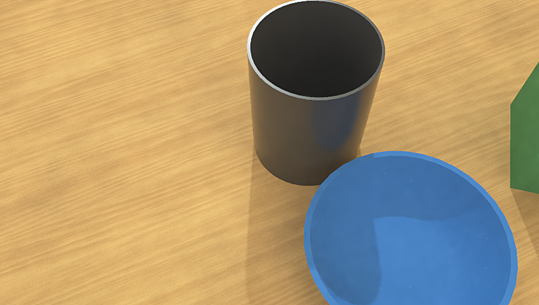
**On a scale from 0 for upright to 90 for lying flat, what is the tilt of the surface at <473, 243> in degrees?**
43

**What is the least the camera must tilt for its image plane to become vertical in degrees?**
58

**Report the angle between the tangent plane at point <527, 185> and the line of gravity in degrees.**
0

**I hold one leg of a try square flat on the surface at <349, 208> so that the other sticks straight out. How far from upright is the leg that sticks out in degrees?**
41

